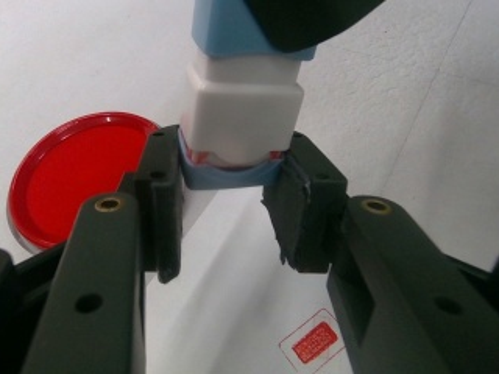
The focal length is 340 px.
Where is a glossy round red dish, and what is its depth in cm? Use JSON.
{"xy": [75, 164], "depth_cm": 15.9}
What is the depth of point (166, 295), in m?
0.132
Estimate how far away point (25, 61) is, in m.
0.236
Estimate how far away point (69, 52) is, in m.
0.235
